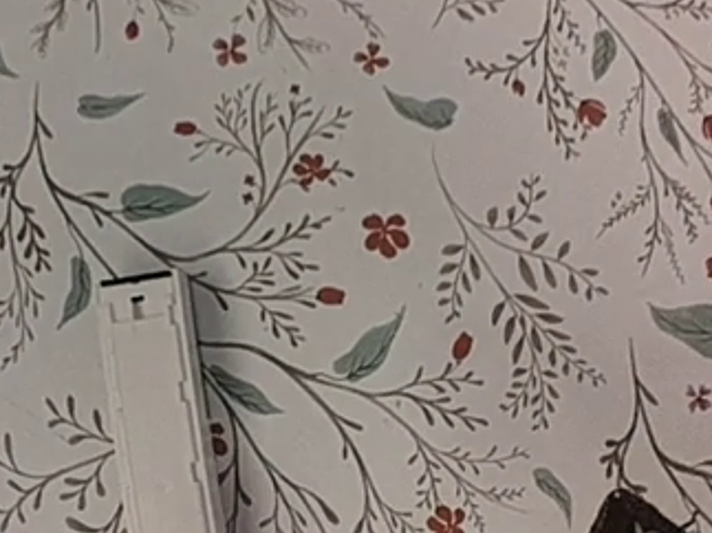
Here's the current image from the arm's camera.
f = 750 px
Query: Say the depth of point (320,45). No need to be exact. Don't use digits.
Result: Twenty-eight centimetres
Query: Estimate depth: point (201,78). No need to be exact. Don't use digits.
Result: Twenty-eight centimetres
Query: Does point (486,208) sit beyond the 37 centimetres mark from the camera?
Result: No
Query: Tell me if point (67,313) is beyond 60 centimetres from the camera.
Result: No
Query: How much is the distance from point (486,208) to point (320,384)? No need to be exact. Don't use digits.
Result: Nine centimetres
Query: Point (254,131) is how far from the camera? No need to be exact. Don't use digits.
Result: Twenty-seven centimetres
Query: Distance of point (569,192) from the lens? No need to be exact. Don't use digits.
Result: Twenty-seven centimetres
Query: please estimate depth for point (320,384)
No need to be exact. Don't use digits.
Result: Twenty-six centimetres
